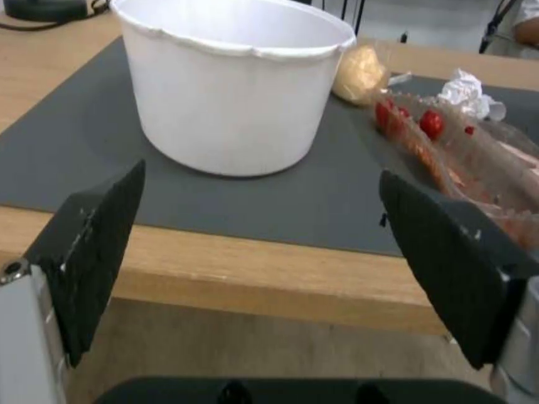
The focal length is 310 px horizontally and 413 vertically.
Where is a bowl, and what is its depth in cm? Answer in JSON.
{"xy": [231, 78], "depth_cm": 22.0}
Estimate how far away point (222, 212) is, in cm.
24.4
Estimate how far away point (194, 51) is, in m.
0.211
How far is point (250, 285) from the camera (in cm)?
20.3
